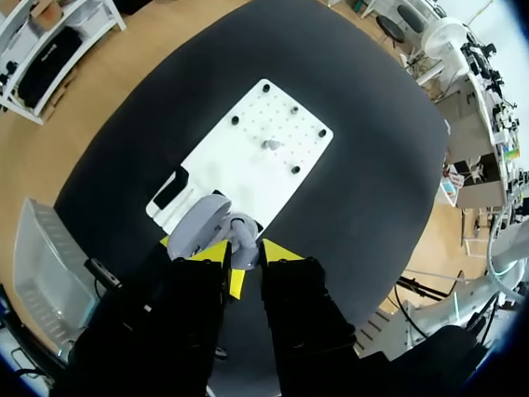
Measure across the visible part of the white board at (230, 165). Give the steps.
Physical size ≈ 16.1 cm
Endpoints: (200, 141), (282, 208)
Size in pixels = √((282 − 200)² + (208 − 141)²) = 106 px
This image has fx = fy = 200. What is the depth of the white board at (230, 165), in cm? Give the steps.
Distance = focal length × physical size ÷ size in pixels = 200 × 16.1 ÷ 106 = 30.4 cm
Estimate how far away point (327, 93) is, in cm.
33.8
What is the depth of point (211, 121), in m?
0.31
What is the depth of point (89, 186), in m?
0.27
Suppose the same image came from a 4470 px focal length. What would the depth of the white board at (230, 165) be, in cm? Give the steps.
Distance = focal length × physical size ÷ size in pixels = 4470 × 16.1 ÷ 106 = 678.9 cm
